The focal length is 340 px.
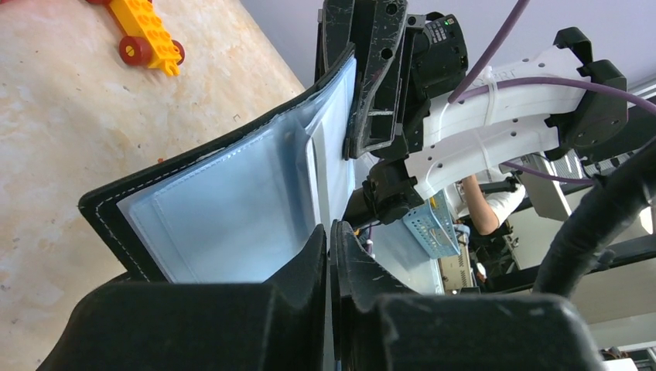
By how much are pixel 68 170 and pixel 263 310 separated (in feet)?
0.907

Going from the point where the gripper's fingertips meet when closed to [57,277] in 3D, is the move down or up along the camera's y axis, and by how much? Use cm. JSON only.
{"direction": "down", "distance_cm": 3.8}

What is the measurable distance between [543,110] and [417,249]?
59.8 centimetres

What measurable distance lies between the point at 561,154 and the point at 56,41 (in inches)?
22.04

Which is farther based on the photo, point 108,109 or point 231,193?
point 108,109

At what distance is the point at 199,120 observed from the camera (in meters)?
0.381

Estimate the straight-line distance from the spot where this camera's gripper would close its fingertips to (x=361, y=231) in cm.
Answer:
44.2

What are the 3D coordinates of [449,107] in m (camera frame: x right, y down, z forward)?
(0.127, -0.086, 0.368)

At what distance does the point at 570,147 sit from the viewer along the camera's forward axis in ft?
1.376

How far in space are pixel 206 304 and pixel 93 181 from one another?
27.5 centimetres

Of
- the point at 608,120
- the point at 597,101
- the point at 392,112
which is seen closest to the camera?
the point at 392,112

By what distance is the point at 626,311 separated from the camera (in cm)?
370.1

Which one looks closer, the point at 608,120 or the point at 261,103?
the point at 608,120

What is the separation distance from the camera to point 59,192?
22.8cm

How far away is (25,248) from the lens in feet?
0.658

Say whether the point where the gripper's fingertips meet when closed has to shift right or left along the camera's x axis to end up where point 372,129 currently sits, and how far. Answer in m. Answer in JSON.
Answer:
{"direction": "right", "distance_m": 0.029}

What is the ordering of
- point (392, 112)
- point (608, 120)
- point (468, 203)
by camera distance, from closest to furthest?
point (392, 112)
point (608, 120)
point (468, 203)

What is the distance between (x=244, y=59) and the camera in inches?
20.78

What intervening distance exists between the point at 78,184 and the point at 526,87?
42.7 cm

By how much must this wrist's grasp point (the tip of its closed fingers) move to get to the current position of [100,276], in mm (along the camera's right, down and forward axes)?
(-162, 44, 80)

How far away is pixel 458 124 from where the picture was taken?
38.6 cm

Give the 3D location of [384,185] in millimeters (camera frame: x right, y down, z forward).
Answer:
(77, 1, 513)

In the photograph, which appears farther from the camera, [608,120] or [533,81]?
[608,120]

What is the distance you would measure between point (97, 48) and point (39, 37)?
46 millimetres

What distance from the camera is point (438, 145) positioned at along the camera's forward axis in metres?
0.479

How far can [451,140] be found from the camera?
470 millimetres

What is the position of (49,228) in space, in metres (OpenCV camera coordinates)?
(-0.185, 0.028, 0.214)
